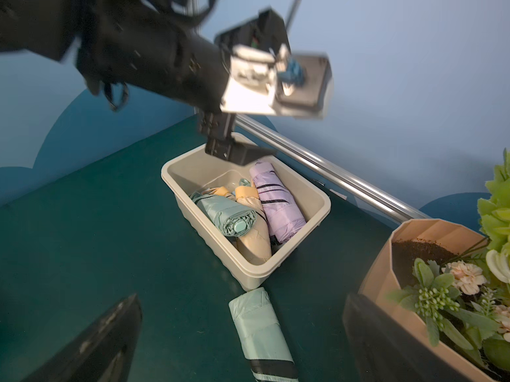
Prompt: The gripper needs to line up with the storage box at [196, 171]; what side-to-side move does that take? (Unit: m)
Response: 0.103 to the left

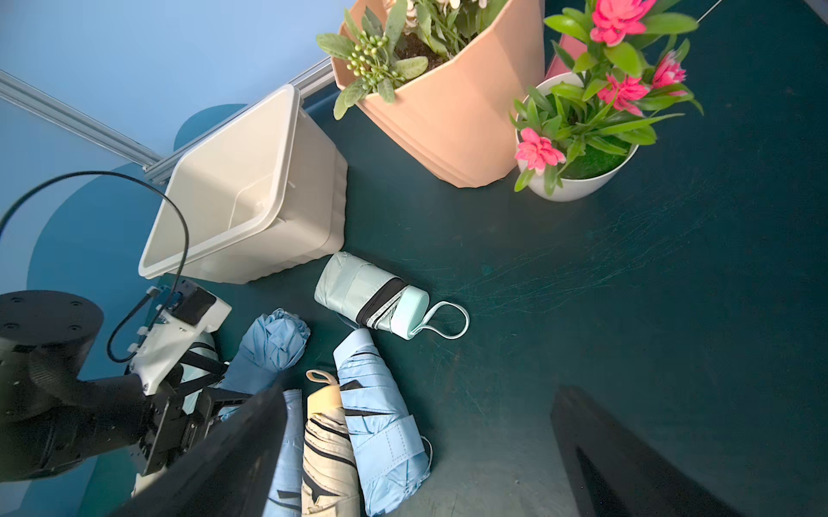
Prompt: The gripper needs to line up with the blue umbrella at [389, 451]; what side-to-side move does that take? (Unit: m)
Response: 0.025 to the left

